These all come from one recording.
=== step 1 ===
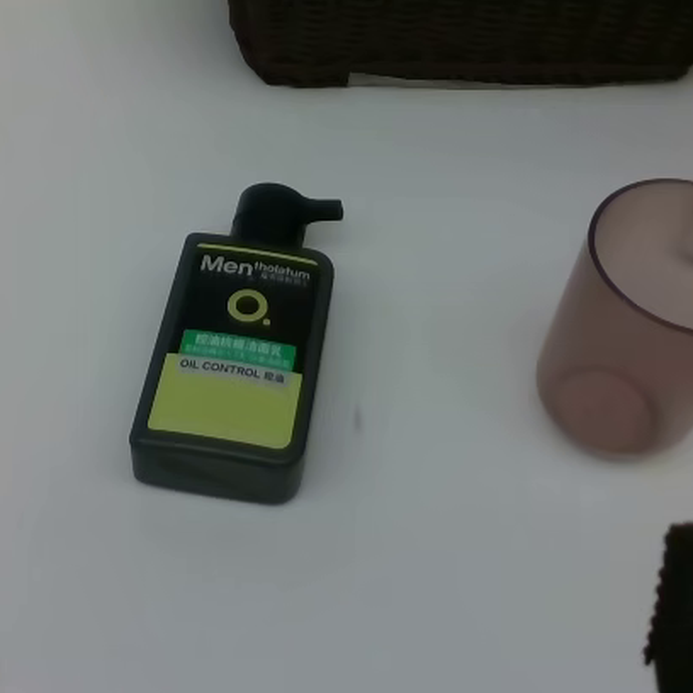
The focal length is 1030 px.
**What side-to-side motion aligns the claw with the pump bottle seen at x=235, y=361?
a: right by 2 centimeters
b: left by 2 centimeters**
b

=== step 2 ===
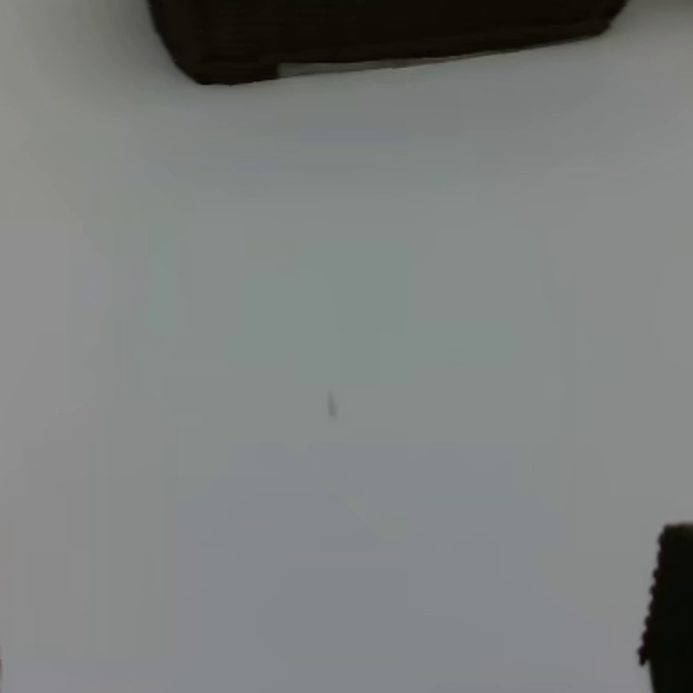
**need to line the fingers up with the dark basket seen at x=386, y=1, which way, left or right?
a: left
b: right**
b

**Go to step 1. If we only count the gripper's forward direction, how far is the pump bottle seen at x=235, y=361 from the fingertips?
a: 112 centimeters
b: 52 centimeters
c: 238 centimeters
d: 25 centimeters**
d

